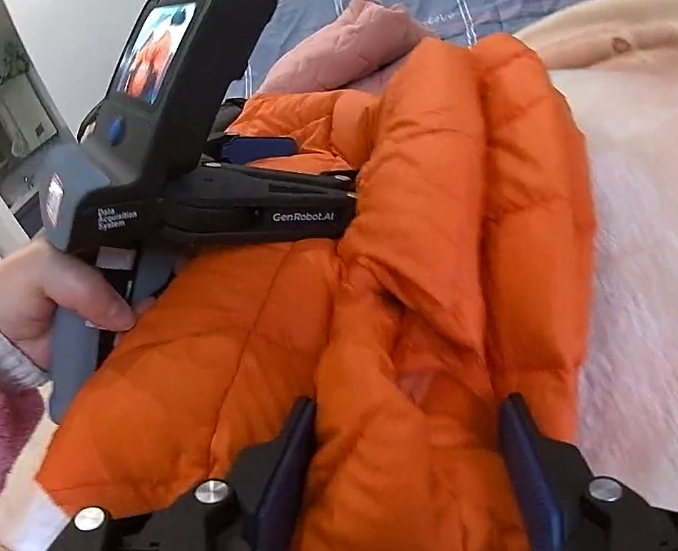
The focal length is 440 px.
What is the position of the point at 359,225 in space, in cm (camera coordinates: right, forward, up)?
(0.7, 14.9, 1.7)

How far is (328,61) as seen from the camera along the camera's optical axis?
0.396m

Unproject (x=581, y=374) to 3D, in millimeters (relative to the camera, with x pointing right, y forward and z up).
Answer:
(81, 129, -33)

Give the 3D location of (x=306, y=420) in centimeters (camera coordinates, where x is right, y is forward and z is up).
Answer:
(-0.9, 10.8, -3.7)

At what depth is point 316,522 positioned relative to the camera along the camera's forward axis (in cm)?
9.2

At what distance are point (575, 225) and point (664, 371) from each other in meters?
0.057

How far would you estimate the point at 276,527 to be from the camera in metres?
0.079

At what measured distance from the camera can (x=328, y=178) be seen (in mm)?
183

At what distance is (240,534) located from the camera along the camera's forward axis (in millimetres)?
71

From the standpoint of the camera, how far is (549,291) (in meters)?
0.115

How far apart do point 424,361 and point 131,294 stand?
0.126m

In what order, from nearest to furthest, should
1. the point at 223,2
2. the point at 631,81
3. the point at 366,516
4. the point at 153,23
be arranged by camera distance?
the point at 366,516
the point at 223,2
the point at 153,23
the point at 631,81

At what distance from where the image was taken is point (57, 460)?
0.114 m

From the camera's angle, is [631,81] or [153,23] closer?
[153,23]

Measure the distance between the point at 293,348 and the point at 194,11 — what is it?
134 mm

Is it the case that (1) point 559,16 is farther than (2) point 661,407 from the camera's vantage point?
Yes

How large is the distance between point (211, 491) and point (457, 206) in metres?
0.105

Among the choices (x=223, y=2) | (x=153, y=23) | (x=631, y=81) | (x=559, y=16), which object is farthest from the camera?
(x=559, y=16)

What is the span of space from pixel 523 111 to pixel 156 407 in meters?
0.163

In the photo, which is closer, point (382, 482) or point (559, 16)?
point (382, 482)

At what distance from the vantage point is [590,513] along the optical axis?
0.208 ft

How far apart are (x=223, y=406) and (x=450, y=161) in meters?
0.105

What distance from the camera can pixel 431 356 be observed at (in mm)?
123
